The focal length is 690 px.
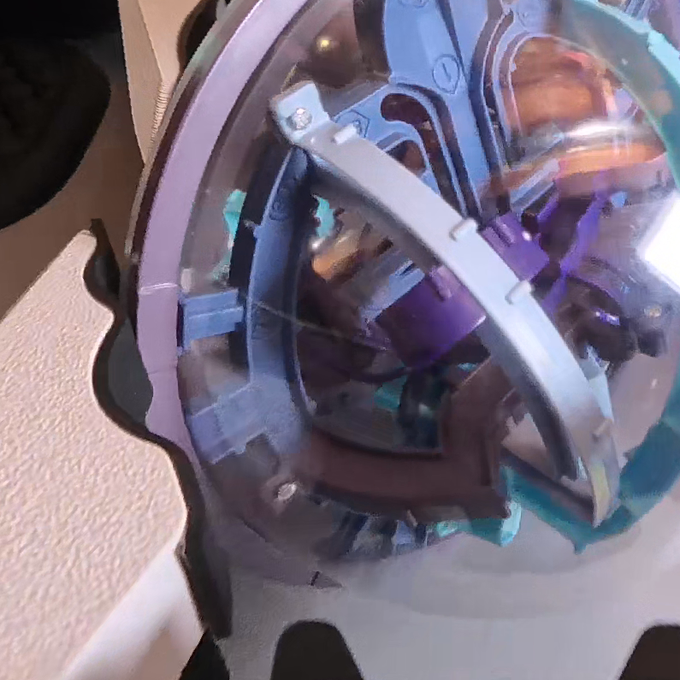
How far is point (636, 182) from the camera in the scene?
101 mm

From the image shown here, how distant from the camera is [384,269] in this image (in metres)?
0.109

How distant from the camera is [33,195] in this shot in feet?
1.083

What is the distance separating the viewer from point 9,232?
33.0cm

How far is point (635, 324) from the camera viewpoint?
101 mm
